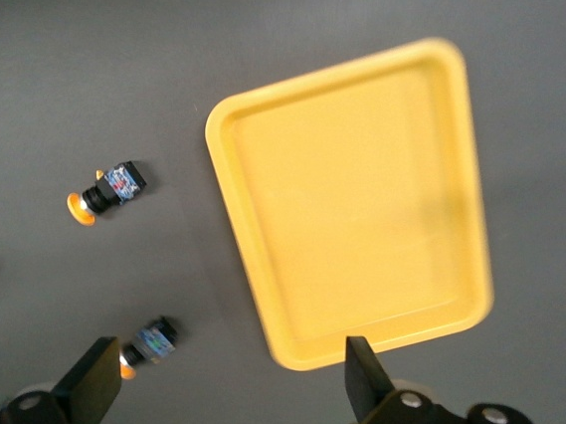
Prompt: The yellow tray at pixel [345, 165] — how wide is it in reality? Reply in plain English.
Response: Width-wise, the yellow tray at pixel [345, 165] comes in at 26.5 centimetres.

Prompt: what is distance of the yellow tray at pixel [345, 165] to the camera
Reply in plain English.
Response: The estimated depth of the yellow tray at pixel [345, 165] from the camera is 42.4 centimetres.

